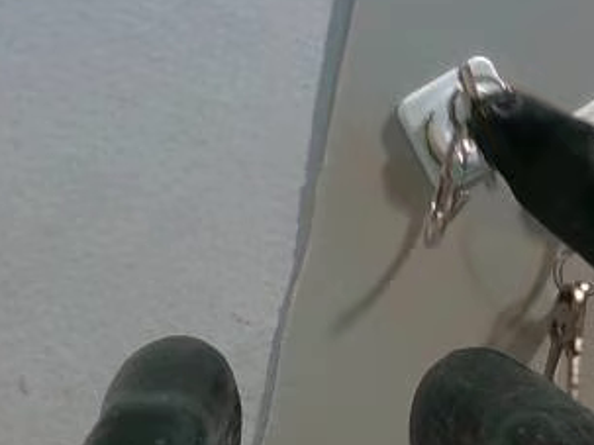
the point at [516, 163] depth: 253 mm
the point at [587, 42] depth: 318 mm
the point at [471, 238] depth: 327 mm
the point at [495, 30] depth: 316 mm
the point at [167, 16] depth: 307 mm
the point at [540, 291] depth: 332 mm
